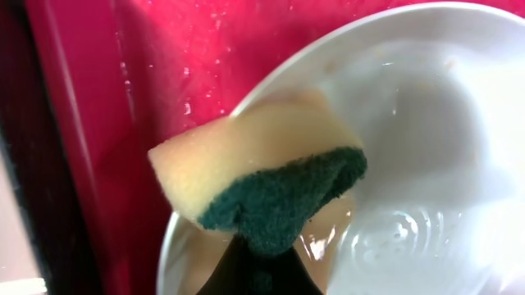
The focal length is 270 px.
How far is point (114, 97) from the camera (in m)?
0.076
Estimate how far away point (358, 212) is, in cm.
10.6
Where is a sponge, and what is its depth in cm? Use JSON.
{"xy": [256, 168], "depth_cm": 7.2}
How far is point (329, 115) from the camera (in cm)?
9.0
